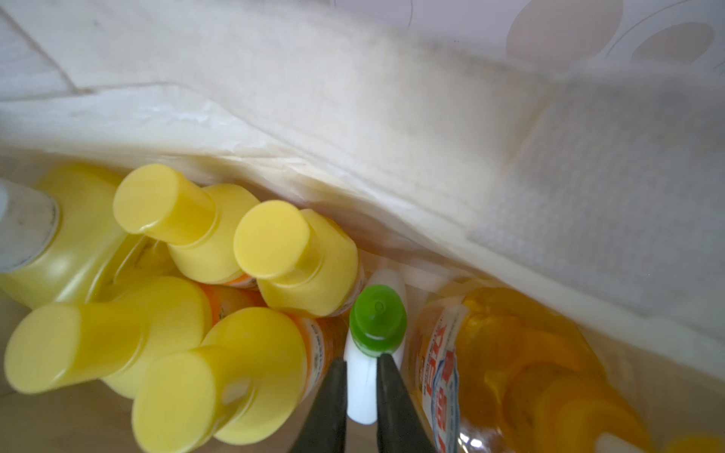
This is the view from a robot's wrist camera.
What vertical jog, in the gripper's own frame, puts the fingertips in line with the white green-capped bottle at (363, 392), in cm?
Should be 4.6 cm down.
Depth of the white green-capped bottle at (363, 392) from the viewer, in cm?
I'd estimate 13.5 cm.
